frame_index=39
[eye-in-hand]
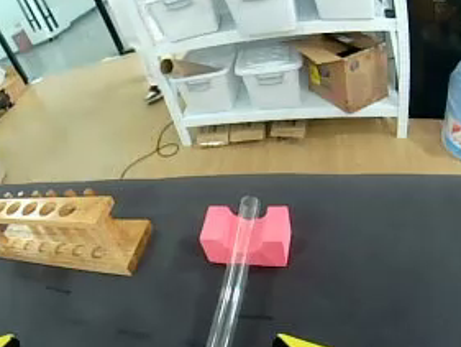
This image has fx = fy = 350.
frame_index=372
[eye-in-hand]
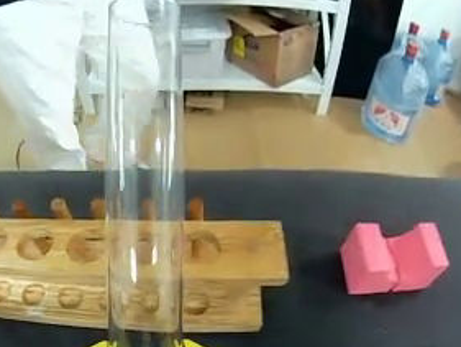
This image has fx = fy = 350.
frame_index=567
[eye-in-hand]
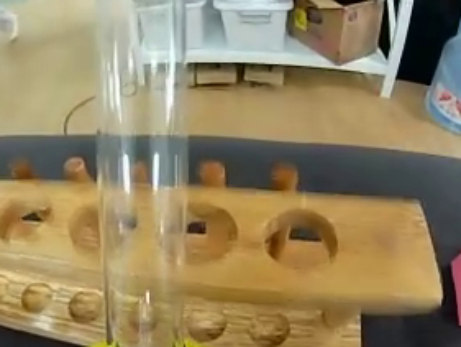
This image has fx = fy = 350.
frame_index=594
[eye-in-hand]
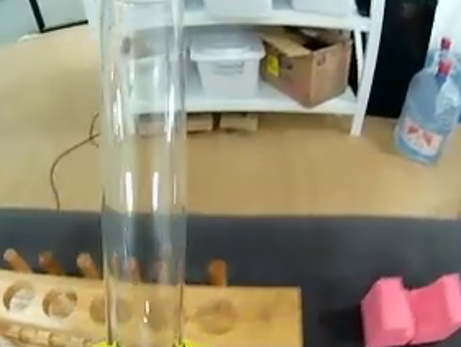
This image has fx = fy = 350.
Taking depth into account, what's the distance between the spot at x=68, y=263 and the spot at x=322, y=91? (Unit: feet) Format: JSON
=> {"value_ft": 4.6}
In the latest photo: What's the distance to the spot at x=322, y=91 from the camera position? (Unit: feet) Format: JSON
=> {"value_ft": 4.9}
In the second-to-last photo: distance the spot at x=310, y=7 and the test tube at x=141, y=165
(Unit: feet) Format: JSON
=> {"value_ft": 4.7}
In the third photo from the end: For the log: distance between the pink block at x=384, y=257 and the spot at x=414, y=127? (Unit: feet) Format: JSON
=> {"value_ft": 5.9}
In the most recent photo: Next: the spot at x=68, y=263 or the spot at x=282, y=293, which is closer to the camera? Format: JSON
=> {"value": "spot at x=282, y=293"}
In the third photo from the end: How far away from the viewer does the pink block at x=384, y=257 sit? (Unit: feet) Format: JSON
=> {"value_ft": 0.8}
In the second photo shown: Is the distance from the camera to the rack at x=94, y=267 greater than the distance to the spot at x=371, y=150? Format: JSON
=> {"value": false}
